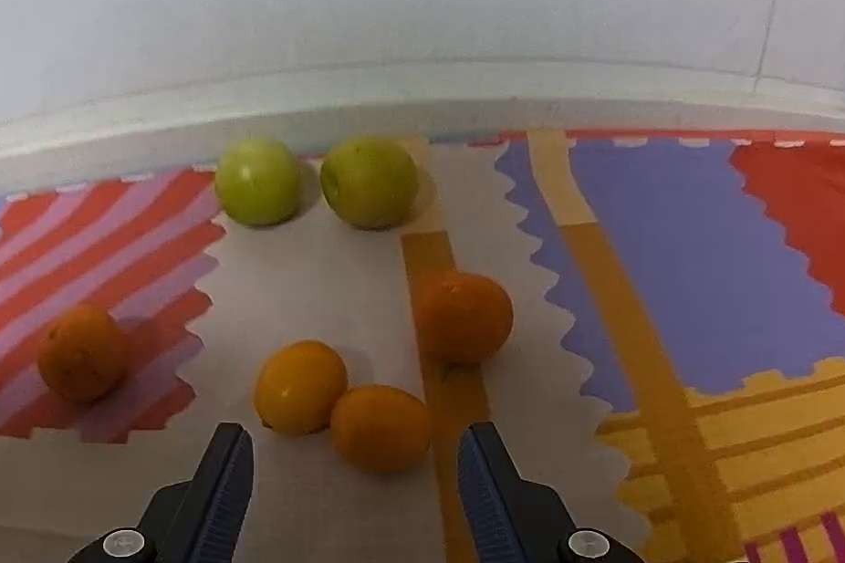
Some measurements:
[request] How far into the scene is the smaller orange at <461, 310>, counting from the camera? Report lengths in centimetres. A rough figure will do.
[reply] about 21 cm
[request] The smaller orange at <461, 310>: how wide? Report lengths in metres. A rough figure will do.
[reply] about 0.04 m
